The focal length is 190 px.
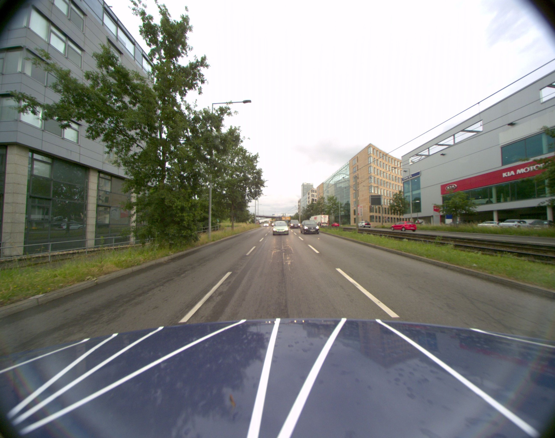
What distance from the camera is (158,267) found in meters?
7.63

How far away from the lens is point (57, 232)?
51.7 feet

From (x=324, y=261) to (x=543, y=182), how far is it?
24778 millimetres

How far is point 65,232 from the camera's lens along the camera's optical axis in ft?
53.6

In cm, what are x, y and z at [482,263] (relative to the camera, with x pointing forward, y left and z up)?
(617, -647, -134)

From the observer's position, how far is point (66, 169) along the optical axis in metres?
16.4

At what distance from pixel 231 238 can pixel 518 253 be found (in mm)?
18308

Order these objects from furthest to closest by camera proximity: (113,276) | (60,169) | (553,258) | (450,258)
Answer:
(60,169)
(553,258)
(450,258)
(113,276)

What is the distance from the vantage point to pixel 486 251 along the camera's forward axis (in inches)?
359

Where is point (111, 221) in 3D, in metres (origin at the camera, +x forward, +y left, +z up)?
(20.62, 17.68, -0.06)

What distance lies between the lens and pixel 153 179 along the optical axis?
12.3 meters

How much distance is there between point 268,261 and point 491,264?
7.23 metres

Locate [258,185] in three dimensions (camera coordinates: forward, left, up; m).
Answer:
(24.76, 2.49, 4.50)

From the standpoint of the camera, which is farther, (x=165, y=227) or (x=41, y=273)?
(x=165, y=227)

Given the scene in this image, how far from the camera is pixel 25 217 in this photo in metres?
13.7

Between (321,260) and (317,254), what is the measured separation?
1.11 m

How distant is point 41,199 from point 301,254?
19921 mm

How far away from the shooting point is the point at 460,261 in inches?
244

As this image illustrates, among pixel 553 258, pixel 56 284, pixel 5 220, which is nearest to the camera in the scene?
pixel 56 284

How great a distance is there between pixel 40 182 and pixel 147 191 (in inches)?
429

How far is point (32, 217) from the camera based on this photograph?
14.4 m

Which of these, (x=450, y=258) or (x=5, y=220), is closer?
(x=450, y=258)
